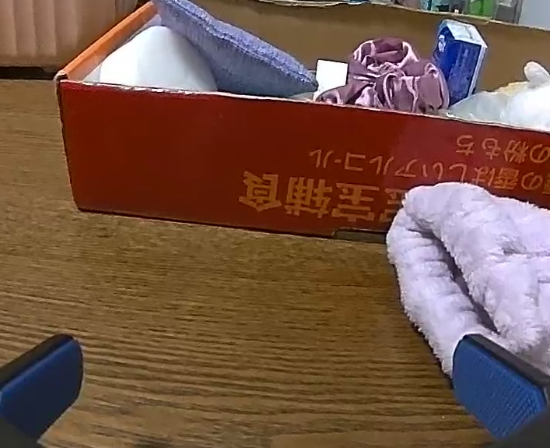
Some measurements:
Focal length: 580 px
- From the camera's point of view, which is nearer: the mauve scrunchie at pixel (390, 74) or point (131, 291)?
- point (131, 291)
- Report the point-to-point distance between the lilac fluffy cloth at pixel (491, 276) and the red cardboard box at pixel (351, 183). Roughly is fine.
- approximately 91 millimeters
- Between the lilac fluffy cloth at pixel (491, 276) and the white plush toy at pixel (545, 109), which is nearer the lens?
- the lilac fluffy cloth
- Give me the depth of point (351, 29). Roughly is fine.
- approximately 439 millimeters
